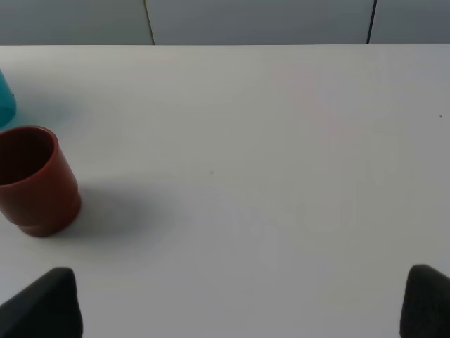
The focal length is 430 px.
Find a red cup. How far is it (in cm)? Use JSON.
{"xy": [39, 196], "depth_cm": 36.5}
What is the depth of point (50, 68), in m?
0.590
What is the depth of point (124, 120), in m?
0.516
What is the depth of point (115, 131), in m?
0.504
